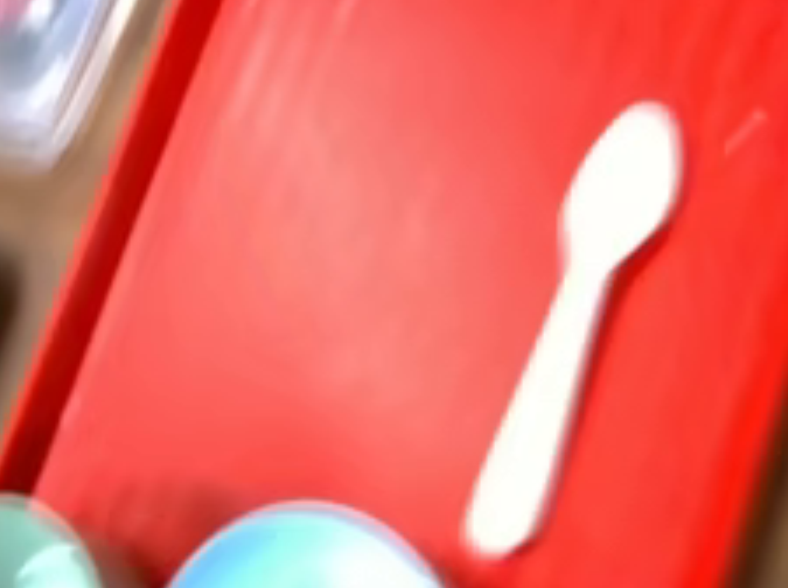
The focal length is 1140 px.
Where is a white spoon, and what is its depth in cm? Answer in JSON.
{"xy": [621, 197], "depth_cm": 39.7}
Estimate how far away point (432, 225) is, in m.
0.436
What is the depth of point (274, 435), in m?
0.445
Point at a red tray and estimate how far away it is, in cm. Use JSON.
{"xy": [425, 22], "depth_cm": 45.9}
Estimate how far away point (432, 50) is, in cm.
45.5
